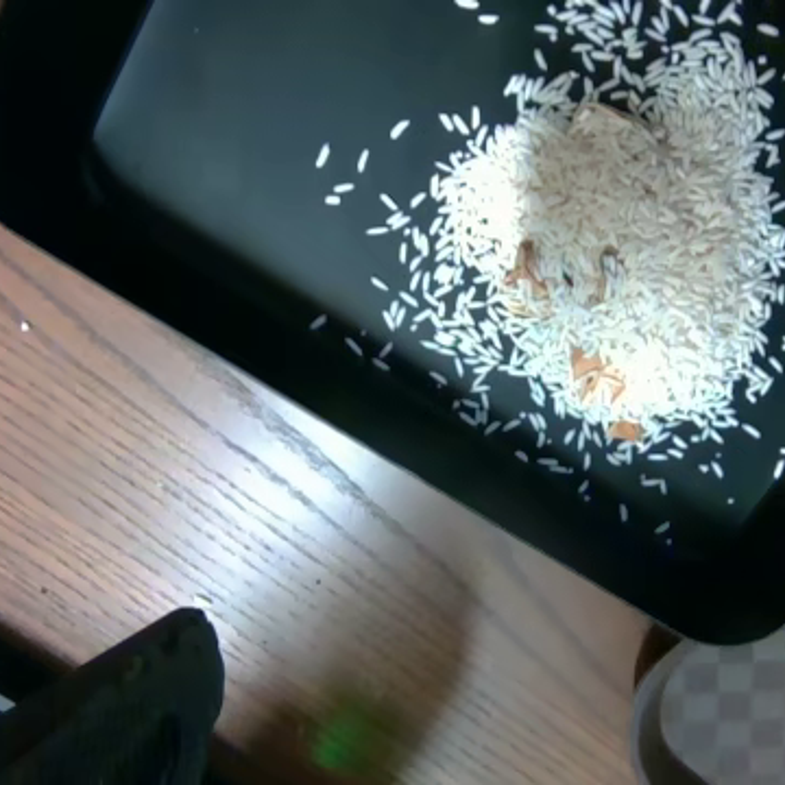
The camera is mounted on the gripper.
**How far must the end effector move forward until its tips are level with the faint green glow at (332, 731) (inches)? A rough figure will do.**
5 in

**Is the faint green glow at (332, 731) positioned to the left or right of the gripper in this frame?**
left

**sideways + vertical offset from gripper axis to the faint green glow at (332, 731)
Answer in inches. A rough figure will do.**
3 in to the left; 6 in down

